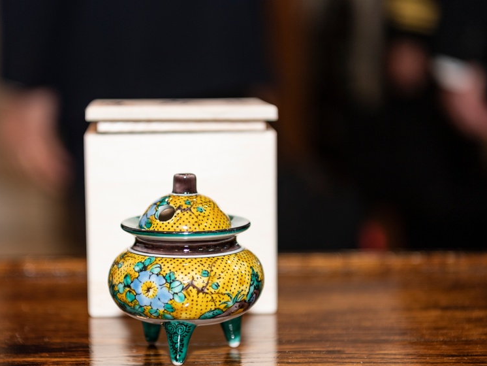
**Question:** Is the white box at (173,153)'s width under 18 centimetres?
**Answer:** yes

**Question:** How long would the green painted leg at (178,340) be if I held it up to a ruler?
**Answer:** approximately 2.3 centimetres

**Question:** The length of the white box lid at (181,109) is what?
**Answer:** approximately 11.4 centimetres

**Question:** Can you see whether the white box at (173,153) or the floral ceramic jar at (185,269) is farther from the camera?
**Answer:** the white box

**Question:** How wide is the floral ceramic jar at (185,269) from the gripper's point of view?
**Answer:** approximately 7.6 centimetres

**Question:** When you look at this photo, can you tell me which of the two, the white box lid at (181,109) or the green painted leg at (178,340), is positioned farther away from the camera that took it?
**Answer:** the white box lid

**Question:** What is the distance between the white box lid at (181,109) and the floral ceramic jar at (185,269), measured point to point?
**Answer:** approximately 14.1 centimetres

